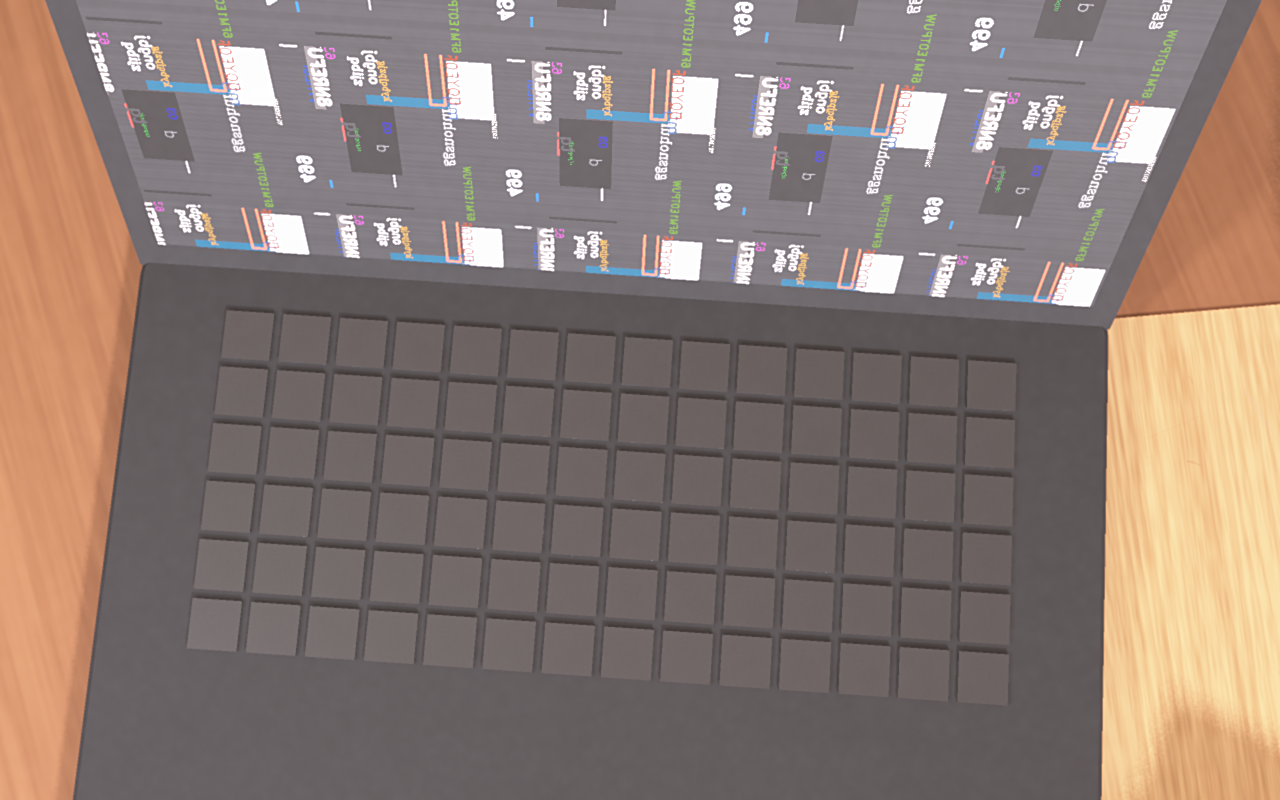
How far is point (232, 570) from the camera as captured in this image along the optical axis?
43.2 cm

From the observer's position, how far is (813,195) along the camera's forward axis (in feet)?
1.338

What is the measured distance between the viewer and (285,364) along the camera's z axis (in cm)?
44.3

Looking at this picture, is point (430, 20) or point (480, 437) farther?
point (480, 437)

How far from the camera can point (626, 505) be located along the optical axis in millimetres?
436

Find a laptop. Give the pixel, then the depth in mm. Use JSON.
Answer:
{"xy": [621, 390], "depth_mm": 442}

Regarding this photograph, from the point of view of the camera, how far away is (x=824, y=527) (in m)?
0.434

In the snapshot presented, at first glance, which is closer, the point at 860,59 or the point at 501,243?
the point at 860,59

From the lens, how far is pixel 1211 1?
34.8 centimetres

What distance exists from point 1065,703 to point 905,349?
0.125m

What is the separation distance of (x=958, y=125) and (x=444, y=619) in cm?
22.0

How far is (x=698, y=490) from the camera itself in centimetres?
43.6

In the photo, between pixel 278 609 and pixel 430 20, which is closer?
pixel 430 20

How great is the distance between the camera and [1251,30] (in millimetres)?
475

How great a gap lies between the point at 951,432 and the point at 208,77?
25.5 cm

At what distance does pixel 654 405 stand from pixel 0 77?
26.0cm

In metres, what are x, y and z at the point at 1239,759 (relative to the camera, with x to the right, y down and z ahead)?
(0.196, 0.117, 0.436)

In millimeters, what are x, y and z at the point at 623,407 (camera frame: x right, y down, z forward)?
(-5, 2, 440)
